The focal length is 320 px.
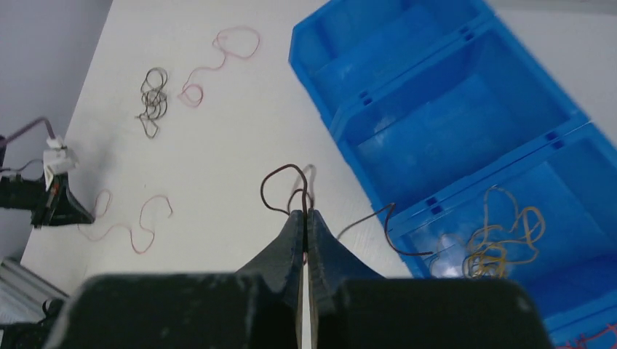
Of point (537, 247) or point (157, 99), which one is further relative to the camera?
point (157, 99)

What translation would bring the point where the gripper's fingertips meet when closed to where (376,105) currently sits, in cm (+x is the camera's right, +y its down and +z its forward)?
(9.0, -10.4, 25.3)

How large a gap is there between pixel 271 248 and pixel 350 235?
0.402 m

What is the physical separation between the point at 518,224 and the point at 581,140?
13.5 cm

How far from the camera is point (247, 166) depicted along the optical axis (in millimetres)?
564

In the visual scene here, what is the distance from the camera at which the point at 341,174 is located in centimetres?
50.4

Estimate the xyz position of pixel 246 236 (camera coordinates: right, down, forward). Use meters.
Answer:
(-0.106, 0.110, 0.543)

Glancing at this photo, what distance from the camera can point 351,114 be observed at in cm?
39.7

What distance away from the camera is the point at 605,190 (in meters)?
0.329

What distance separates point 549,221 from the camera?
1.302 ft

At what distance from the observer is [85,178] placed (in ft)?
2.294

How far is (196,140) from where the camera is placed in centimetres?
61.0

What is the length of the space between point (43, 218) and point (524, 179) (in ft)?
2.603

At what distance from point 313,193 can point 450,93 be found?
26.0cm

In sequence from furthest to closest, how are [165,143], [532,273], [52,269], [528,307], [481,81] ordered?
[52,269] → [165,143] → [481,81] → [532,273] → [528,307]

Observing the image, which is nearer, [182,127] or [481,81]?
[481,81]

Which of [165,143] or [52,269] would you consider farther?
[52,269]

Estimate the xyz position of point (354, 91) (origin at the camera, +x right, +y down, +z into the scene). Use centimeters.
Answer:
(7.8, -13.4, 51.7)

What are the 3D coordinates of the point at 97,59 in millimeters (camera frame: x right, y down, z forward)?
(-502, -271, 747)

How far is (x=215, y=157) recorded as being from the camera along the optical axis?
1.937 ft

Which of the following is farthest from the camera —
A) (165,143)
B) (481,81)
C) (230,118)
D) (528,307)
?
(165,143)

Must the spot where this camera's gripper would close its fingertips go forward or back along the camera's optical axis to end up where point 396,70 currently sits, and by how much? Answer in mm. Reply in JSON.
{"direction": "forward", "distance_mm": 235}

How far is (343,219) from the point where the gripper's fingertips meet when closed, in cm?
35.1

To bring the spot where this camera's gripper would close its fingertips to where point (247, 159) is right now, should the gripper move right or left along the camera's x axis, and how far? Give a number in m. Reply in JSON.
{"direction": "left", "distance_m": 0.108}

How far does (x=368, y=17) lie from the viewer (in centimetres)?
48.2

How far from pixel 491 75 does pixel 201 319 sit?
19.22 inches

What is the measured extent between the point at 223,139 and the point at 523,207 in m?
0.490
